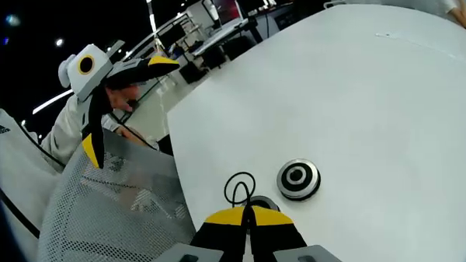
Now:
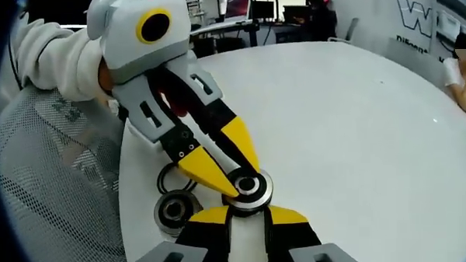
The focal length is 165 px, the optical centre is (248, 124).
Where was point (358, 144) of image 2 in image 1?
[381, 107]
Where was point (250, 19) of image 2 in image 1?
[245, 19]
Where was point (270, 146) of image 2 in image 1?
[307, 135]
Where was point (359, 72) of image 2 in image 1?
[364, 32]
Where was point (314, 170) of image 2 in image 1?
[349, 144]
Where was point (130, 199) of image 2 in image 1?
[203, 218]
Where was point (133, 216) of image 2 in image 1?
hidden
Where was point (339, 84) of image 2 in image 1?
[350, 52]
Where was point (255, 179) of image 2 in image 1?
[301, 169]
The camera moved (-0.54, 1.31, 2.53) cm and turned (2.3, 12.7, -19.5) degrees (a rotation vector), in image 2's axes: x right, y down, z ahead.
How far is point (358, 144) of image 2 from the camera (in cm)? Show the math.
Match in image 1: (381, 107)
Lens distortion: too large to triangulate
Depth ~ 17.4 cm
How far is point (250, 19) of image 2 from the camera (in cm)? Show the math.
Match in image 1: (245, 19)
Lens distortion: too large to triangulate
Depth ~ 55.2 cm
